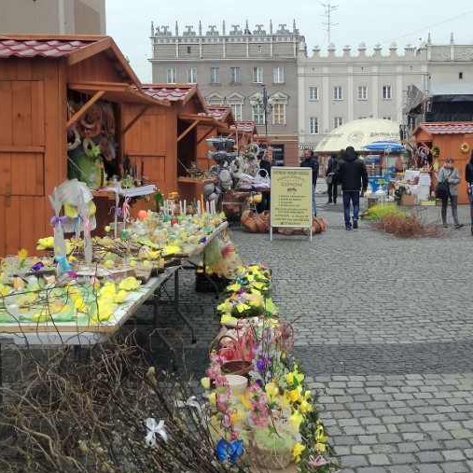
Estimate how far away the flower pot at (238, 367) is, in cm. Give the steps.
Endpoints: (221, 366), (252, 369)
True span: about 20.8 cm
Apparent span = sqrt((252 - 221)^2 + (369 - 366)^2) = 31 px
Focal length: about 820 px
Depth = focal length * true span / apparent span = 820 * 20.8 / 31 = 550.2 cm
